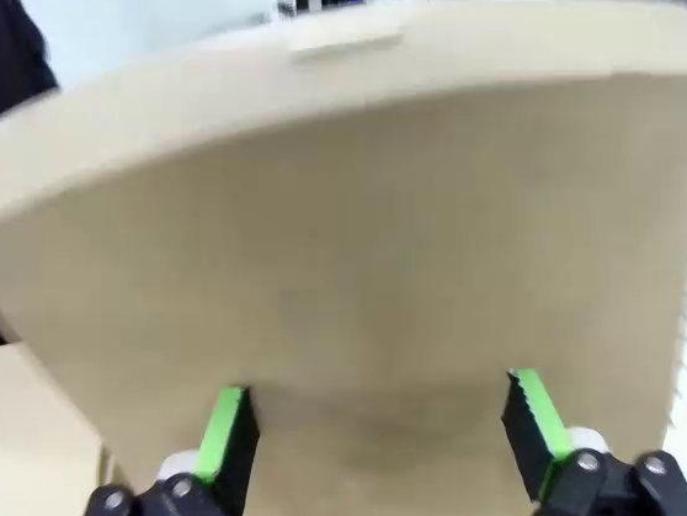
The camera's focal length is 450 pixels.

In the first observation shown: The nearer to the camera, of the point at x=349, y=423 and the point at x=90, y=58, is the point at x=349, y=423.
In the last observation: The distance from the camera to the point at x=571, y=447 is 91 millimetres.
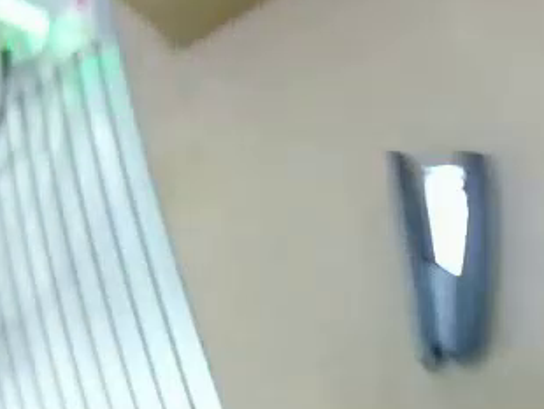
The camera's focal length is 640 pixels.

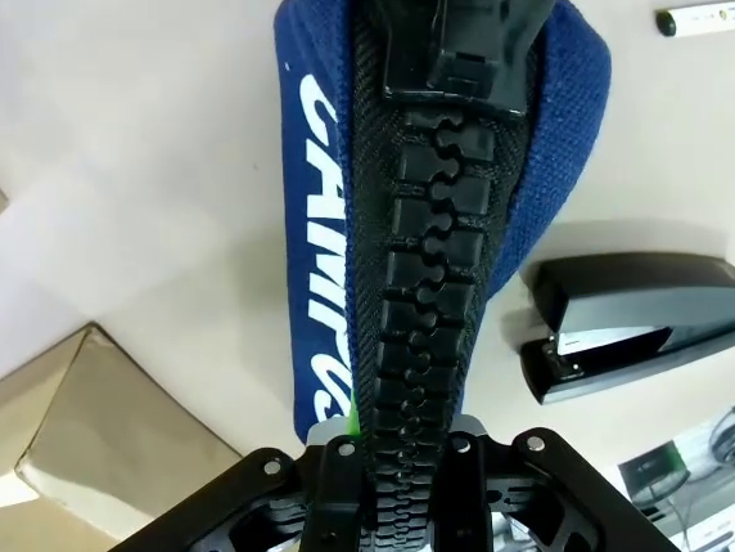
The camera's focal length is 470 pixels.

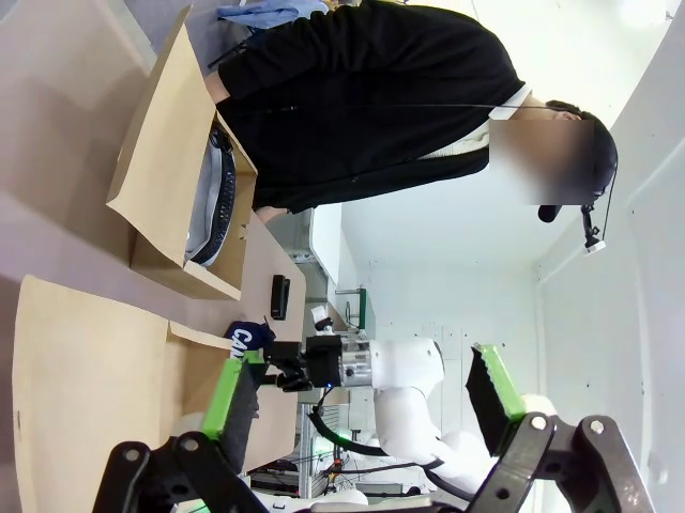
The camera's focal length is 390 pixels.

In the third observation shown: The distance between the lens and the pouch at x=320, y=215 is 144 millimetres.
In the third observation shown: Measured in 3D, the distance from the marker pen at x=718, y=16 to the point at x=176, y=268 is 232 millimetres.
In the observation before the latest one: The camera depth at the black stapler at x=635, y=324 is 168 millimetres.
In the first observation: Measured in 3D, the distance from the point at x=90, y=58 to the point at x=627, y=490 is 3269 millimetres.
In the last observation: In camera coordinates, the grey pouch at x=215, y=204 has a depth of 546 millimetres.
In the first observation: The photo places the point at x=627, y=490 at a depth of 77 millimetres.
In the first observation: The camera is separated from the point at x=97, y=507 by 83 millimetres.
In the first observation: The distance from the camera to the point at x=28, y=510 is 192 millimetres.
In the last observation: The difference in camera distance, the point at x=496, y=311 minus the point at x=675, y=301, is 2134 millimetres.
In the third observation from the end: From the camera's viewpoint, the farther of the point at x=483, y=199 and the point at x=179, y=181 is the point at x=179, y=181.
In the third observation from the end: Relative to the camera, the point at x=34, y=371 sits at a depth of 639 millimetres.
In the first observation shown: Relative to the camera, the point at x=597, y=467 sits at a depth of 79 millimetres.
